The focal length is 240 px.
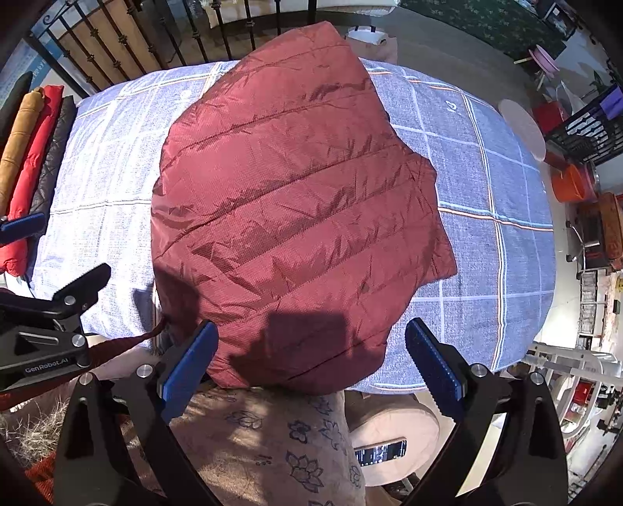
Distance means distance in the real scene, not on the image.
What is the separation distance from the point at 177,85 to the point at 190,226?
0.435 metres

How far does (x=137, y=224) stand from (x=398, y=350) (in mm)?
573

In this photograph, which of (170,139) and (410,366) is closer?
(170,139)

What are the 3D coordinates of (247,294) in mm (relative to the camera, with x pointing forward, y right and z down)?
(337, -90, 57)

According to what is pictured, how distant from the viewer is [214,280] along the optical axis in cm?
32.2

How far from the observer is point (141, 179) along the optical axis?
393mm

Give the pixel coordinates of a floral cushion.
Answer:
[273, 440]

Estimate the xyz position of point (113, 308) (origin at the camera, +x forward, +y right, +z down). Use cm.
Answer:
(34.8, -39.2, 10.7)

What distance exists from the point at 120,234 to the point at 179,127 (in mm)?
279

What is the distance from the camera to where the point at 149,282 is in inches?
14.50

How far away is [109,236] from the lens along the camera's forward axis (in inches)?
14.52

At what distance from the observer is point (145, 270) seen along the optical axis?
1.214 feet

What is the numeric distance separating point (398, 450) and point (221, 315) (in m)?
0.845

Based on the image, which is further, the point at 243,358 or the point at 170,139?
the point at 243,358

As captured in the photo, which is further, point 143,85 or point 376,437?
point 376,437

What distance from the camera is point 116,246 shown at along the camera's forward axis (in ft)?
1.208

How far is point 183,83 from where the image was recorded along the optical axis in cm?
41.6

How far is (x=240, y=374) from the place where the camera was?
0.357m
